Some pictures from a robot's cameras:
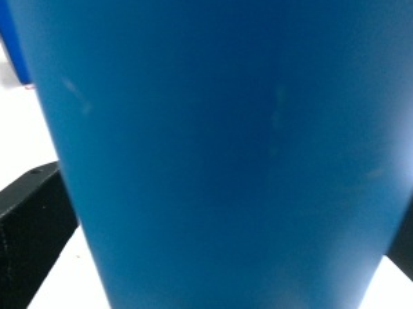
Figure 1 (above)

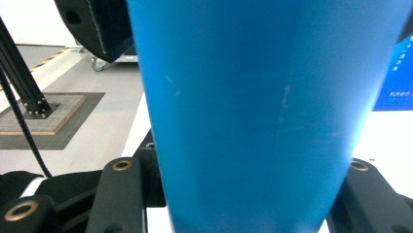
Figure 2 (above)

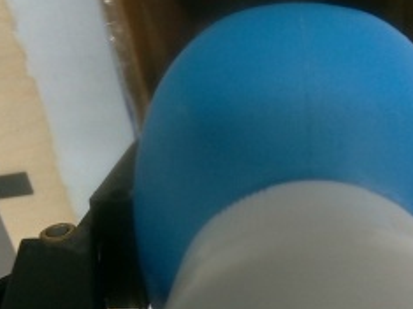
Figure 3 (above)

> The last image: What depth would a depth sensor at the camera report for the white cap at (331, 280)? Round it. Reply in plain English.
The camera is separated from the white cap at (331, 280) by 5 cm.
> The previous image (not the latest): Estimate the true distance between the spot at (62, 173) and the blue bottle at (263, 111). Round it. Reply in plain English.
The distance of the spot at (62, 173) from the blue bottle at (263, 111) is about 124 cm.
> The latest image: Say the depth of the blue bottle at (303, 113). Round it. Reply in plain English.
The estimated depth of the blue bottle at (303, 113) from the camera is 7 cm.
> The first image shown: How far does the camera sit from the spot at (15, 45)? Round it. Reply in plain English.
The range from the camera to the spot at (15, 45) is 29 cm.
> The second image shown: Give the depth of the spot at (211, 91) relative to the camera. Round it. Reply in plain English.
The camera is separated from the spot at (211, 91) by 4 cm.
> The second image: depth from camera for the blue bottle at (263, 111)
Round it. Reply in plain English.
The z-distance from the camera to the blue bottle at (263, 111) is 4 cm.
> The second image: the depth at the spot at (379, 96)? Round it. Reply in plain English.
The spot at (379, 96) sits 27 cm from the camera.
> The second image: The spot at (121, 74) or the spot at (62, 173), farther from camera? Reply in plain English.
Between the spot at (121, 74) and the spot at (62, 173), the more distant from the lens is the spot at (121, 74).
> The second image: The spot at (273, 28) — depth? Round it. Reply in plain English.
In camera coordinates, the spot at (273, 28) has a depth of 3 cm.
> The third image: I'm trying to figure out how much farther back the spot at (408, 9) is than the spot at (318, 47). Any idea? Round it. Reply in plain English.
The depth of the spot at (408, 9) exceeds that of the spot at (318, 47) by 4 cm.
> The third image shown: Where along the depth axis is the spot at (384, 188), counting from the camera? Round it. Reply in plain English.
Looking through the camera, the spot at (384, 188) is about 7 cm away.
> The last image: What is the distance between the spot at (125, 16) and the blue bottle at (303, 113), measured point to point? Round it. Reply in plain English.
The distance from the spot at (125, 16) to the blue bottle at (303, 113) is 7 cm.
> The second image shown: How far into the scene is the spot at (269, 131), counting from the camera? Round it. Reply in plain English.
The spot at (269, 131) is at a depth of 5 cm.
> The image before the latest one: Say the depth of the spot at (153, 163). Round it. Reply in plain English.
From the lens, the spot at (153, 163) is about 9 cm away.
